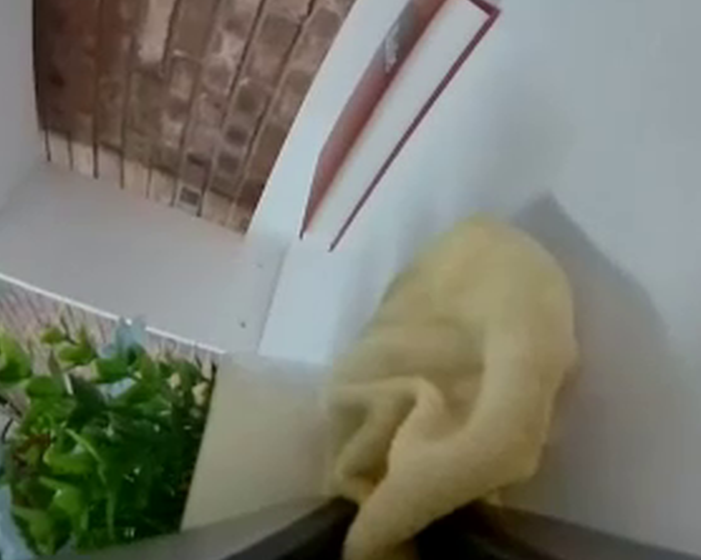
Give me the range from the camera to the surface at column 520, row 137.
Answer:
15.8 cm
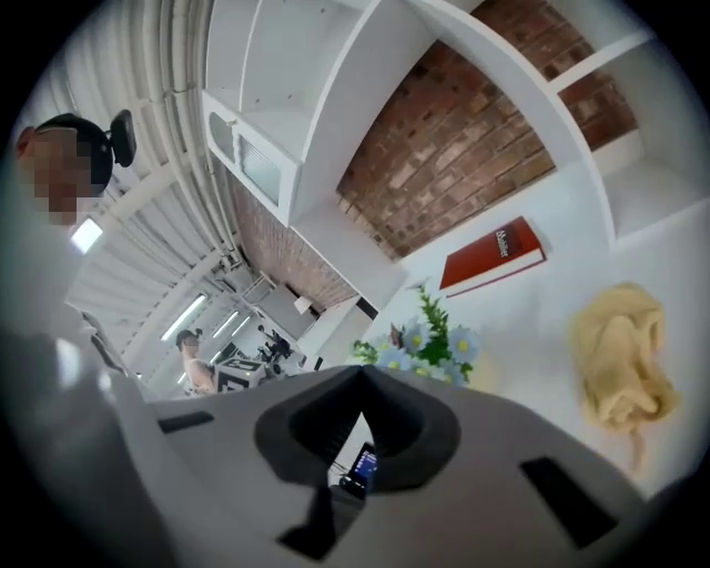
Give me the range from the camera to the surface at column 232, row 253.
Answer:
245.8 cm
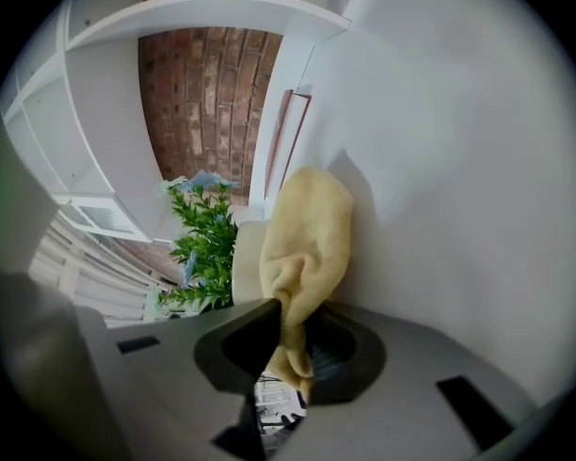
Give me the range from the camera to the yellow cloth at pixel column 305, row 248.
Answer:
10.7 cm
